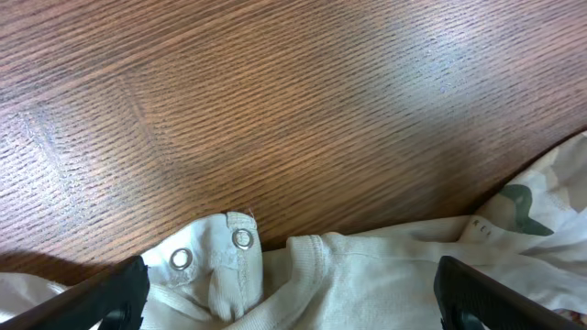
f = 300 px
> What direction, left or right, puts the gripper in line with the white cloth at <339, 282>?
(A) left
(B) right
B
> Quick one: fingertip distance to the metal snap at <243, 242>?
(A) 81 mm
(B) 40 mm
B
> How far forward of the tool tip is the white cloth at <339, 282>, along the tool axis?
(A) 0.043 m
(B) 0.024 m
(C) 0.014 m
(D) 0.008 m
B
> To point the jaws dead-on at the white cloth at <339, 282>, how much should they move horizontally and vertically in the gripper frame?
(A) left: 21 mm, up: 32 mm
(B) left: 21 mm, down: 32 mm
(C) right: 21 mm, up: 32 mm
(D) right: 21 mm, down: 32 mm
D
